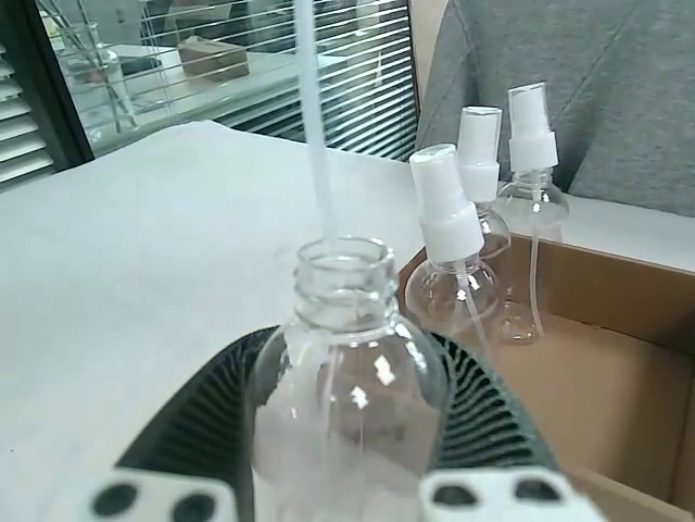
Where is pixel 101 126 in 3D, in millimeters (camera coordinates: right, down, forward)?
(-378, -198, 721)

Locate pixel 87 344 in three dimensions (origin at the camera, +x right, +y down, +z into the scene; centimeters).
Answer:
(-18.3, 5.6, 33.1)

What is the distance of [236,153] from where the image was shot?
0.63m

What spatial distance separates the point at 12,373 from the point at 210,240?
0.595 feet

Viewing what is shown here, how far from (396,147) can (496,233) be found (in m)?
1.09

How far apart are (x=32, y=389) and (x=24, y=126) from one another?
444 millimetres

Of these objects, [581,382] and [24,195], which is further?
[24,195]

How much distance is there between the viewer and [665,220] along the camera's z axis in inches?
16.08

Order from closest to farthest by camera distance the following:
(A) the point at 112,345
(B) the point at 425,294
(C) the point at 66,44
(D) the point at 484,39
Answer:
1. (B) the point at 425,294
2. (A) the point at 112,345
3. (D) the point at 484,39
4. (C) the point at 66,44

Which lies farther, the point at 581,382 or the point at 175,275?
the point at 175,275

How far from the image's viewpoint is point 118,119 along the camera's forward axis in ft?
2.44

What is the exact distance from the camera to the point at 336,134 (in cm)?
112.9

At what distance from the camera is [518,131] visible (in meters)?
0.24

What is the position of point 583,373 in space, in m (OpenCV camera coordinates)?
(0.125, 0.062, 0.274)

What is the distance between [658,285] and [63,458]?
32.8 cm

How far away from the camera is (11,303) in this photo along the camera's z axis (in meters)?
0.38

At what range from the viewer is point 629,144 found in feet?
1.32

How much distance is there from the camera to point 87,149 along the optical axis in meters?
0.65

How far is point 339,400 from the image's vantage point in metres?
0.10

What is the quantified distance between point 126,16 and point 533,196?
0.73m

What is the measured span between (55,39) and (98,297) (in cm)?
45.3

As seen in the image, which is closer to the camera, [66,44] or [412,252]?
[412,252]

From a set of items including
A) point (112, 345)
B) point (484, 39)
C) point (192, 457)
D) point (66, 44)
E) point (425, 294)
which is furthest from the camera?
point (66, 44)
